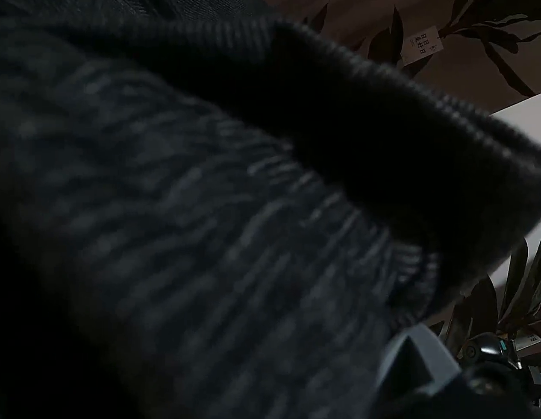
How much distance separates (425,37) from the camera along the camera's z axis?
110.9cm

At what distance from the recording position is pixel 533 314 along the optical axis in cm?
96.7

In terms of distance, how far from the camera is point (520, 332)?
0.934 metres

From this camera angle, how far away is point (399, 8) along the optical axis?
4.381 ft

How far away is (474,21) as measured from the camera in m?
1.064

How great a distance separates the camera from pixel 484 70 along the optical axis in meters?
1.161

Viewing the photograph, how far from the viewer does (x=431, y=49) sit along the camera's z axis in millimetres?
1115

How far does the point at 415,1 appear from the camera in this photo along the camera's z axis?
132.6 cm

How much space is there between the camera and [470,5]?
3.495 ft
